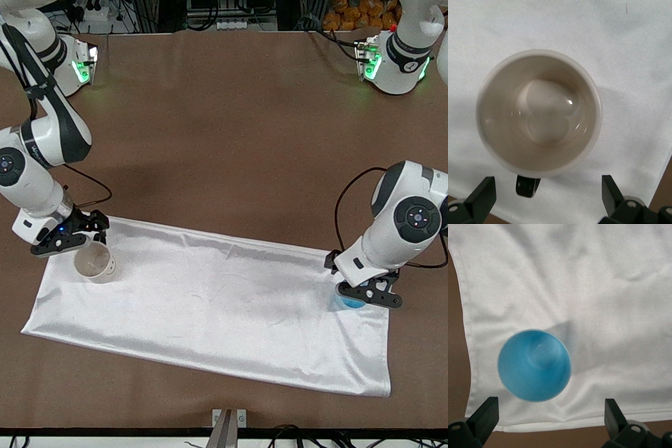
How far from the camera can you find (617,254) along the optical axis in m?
0.250

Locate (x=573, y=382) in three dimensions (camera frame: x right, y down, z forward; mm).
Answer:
(20, 67, 262)

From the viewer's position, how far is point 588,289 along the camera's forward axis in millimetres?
255

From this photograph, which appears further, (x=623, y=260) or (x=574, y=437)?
(x=574, y=437)

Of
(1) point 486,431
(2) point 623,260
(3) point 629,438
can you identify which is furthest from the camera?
(2) point 623,260

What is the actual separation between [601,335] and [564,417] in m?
0.131

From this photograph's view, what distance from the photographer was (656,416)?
26.3cm

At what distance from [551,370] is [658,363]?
0.509ft

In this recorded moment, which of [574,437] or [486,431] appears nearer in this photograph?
[486,431]

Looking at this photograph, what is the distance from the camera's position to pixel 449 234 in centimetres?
25.4

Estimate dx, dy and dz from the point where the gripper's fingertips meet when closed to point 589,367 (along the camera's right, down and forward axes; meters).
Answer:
(0.050, -0.018, 0.098)

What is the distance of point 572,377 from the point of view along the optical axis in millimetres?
263

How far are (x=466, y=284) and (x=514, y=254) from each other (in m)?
0.081

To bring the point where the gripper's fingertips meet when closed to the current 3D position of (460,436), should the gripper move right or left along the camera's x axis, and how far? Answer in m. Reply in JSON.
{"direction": "left", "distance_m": 0.046}

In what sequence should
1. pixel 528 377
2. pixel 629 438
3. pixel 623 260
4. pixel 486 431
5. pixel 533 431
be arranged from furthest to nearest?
1. pixel 533 431
2. pixel 623 260
3. pixel 528 377
4. pixel 486 431
5. pixel 629 438

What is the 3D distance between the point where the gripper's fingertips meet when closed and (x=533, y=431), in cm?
13.9

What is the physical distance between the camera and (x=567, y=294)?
0.256 metres

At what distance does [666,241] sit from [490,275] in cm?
25.0

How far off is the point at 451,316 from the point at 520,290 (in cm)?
11.0

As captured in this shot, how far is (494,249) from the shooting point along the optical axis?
10.00 inches

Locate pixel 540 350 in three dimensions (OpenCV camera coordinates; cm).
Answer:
(-2.9, 2.1, 26.3)

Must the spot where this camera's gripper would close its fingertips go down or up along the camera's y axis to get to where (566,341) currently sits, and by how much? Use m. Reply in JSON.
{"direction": "up", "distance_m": 0.056}

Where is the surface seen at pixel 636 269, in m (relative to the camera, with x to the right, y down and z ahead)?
(0.108, -0.093, 0.251)

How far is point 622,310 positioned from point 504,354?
16.9cm

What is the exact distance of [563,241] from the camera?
25.1 cm

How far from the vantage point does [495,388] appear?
26.7cm

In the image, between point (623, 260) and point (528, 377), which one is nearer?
point (528, 377)
